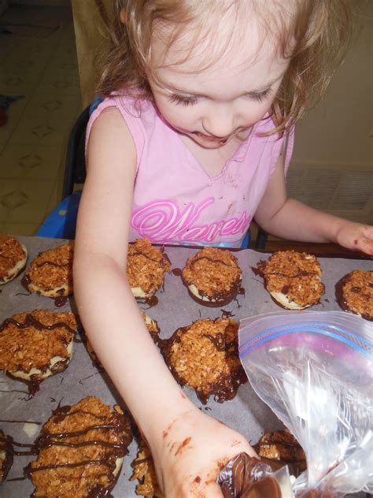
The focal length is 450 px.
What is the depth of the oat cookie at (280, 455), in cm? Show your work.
Edges: (264, 433), (302, 472)
Actual size ~ 4.4 cm
Size in the image = sqrt((302 - 264)**2 + (472 - 433)**2) = 54 px
Distance = focal length * actual size / size in the image = 450 * 4.4 / 54 = 36.7 cm
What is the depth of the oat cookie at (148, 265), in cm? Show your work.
Edges: (147, 239), (147, 299)
Actual size ~ 6.1 cm
Size in the image = 299 - 239 = 60 px
Distance = focal length * actual size / size in the image = 450 * 6.1 / 60 = 45.8 cm
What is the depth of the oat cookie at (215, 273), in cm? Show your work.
Edges: (181, 276), (241, 276)
Actual size ~ 6.3 cm
Size in the image = 241 - 181 = 60 px
Distance = focal length * actual size / size in the image = 450 * 6.3 / 60 = 47.2 cm
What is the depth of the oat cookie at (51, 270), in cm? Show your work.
Edges: (56, 246), (56, 299)
Actual size ~ 5.4 cm
Size in the image = 299 - 246 = 53 px
Distance = focal length * actual size / size in the image = 450 * 5.4 / 53 = 45.8 cm
